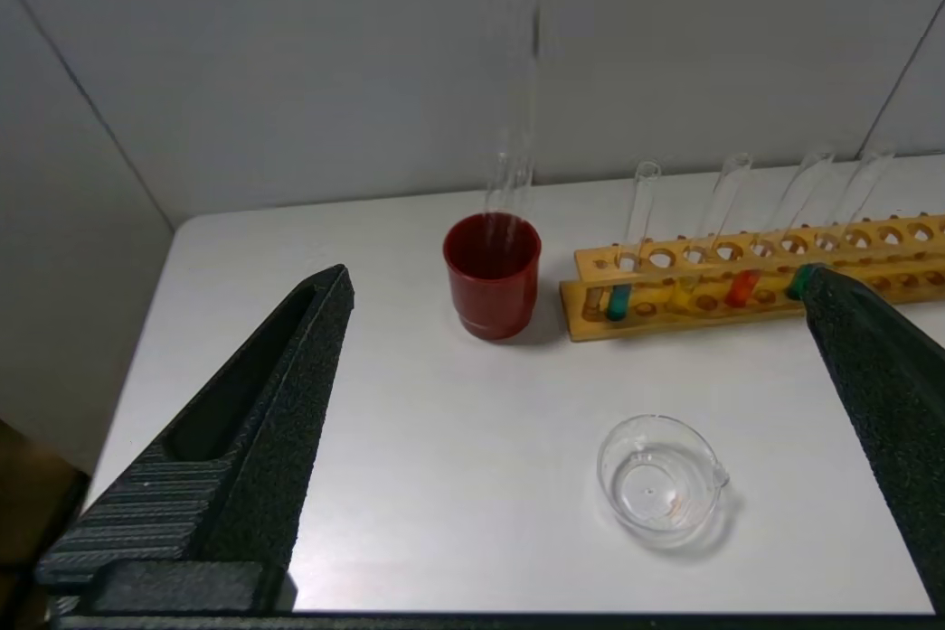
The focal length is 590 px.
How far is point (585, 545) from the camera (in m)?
0.419
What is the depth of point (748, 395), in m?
0.491
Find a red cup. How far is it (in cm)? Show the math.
Location: (494, 262)
Edge pixels: (492, 213), (492, 339)
Size in pixels = 339 - 213 = 126 px
True size ≈ 11.0 cm
Depth = focal length × true size / size in pixels = 590 × 11.0 / 126 = 51.5 cm
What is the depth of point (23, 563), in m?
1.208
